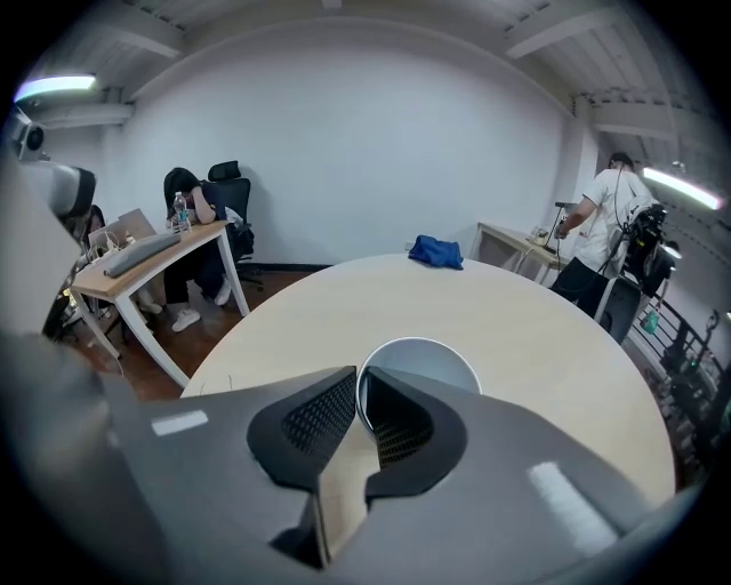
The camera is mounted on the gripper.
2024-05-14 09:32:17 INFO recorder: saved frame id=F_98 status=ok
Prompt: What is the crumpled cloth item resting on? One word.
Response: Table

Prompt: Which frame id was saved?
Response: F_98

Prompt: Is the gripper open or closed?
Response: The gripper looks nearly closed, with its tips close together.

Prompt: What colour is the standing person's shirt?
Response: White

Prompt: Depth of the spot at 430,367 from the viewer? Report lengths in centimetres. Round it. Number only.
Response: 12

Prompt: In this photo, does point 489,387 lie less than 10 cm from the point the shot was taken from?
Response: no

